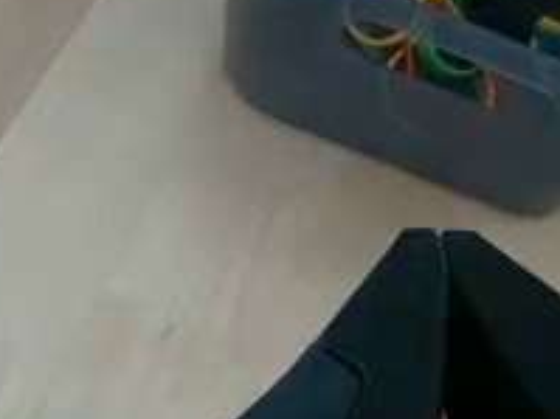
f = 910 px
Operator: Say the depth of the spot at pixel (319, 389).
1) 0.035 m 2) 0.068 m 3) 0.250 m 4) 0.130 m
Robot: 2) 0.068 m
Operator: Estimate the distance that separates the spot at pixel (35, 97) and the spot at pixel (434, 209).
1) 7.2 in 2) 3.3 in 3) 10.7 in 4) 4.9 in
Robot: 4) 4.9 in
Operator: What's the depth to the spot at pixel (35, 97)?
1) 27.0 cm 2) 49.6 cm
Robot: 1) 27.0 cm
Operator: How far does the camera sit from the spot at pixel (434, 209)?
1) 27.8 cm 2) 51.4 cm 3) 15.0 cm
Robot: 1) 27.8 cm
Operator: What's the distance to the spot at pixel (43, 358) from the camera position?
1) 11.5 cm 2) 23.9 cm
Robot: 2) 23.9 cm
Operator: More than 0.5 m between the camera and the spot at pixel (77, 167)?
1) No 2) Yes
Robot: 1) No
